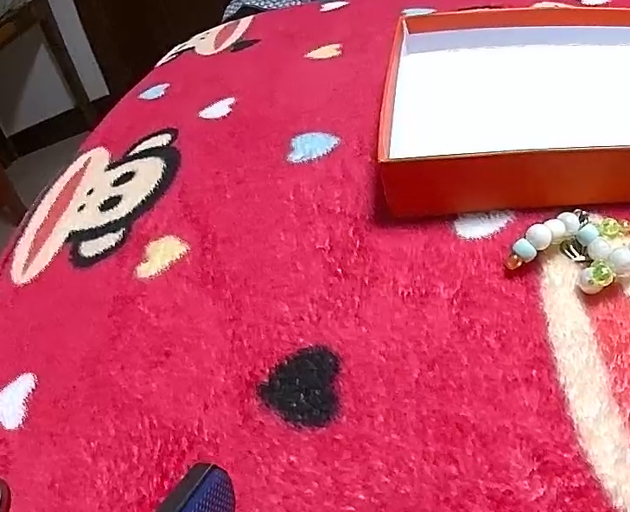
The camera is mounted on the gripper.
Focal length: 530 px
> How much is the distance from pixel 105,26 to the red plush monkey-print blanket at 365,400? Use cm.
229.5 centimetres
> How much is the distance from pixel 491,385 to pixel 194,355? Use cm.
13.3 centimetres
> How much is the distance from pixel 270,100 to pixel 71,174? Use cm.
19.1 centimetres
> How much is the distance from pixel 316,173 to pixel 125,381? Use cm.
16.2 centimetres
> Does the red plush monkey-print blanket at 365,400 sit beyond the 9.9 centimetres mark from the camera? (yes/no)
yes
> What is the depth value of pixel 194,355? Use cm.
23.9 centimetres
